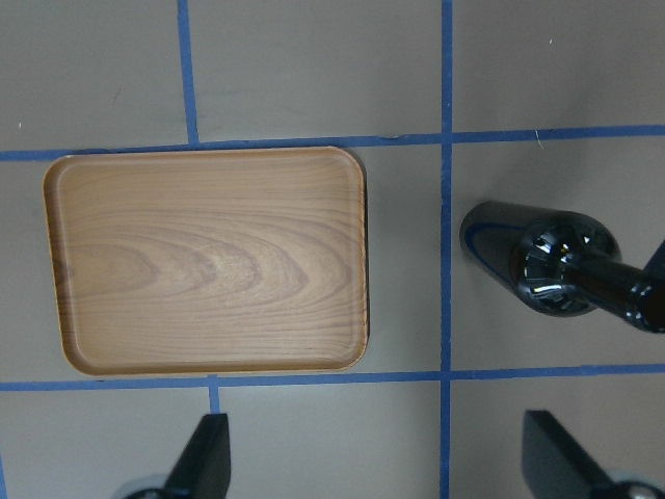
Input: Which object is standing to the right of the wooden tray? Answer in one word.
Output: Bottle
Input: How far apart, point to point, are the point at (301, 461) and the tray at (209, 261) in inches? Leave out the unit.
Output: 9.4
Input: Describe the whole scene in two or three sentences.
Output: A rectangular wooden tray with rounded corners lies empty on a grey surface marked with blue lines. To its right stands a dark, glossy bottle, seen from above. Dark gripper parts show at the edges of the picture.
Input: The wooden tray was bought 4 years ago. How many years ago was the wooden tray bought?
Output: The wooden tray was bought 4 years ago.
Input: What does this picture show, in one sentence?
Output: It shows an empty wooden tray and a dark bottle on a grey surface with a grid of blue lines, viewed from above.
